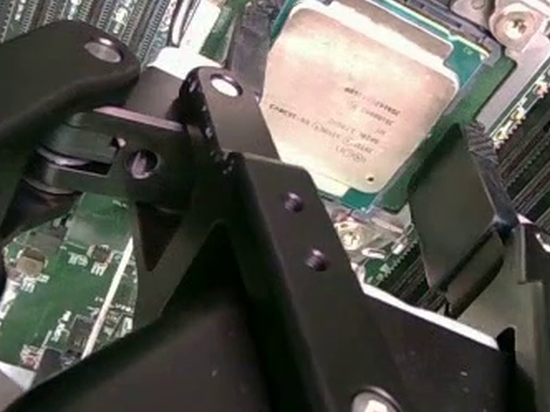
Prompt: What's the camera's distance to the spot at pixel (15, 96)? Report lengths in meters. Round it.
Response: 0.09 metres

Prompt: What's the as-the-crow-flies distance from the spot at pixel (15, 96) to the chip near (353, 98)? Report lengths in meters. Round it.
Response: 0.08 metres

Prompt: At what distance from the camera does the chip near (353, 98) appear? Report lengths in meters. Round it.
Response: 0.15 metres

